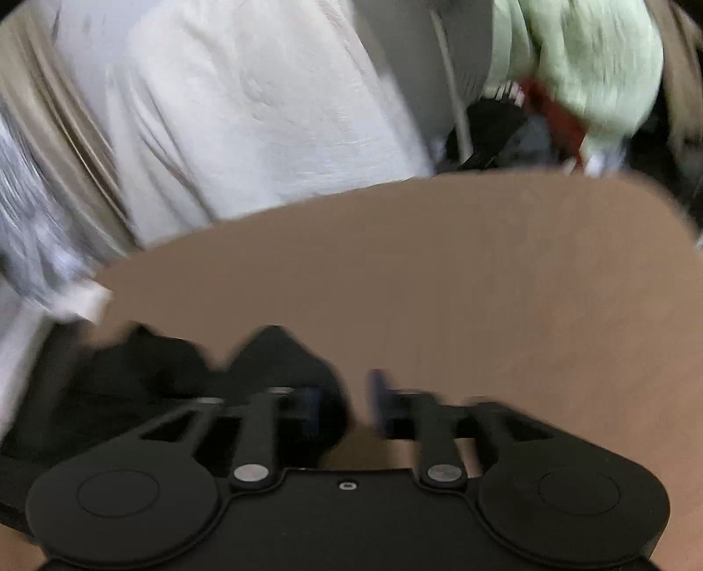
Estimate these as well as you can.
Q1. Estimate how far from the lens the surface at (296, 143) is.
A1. 62.8cm

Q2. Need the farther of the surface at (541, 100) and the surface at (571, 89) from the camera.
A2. the surface at (541, 100)

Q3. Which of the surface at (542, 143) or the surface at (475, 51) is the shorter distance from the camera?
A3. the surface at (475, 51)

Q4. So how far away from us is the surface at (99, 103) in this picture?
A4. 87.7cm

